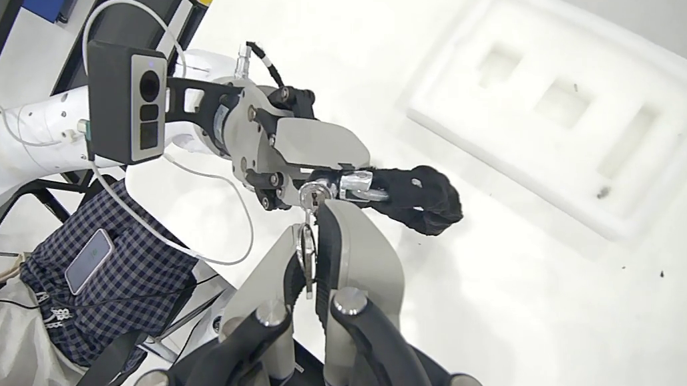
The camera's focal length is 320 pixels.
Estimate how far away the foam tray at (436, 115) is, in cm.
39.3
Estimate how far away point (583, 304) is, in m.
0.383
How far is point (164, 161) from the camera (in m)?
0.618
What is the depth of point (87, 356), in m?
0.687
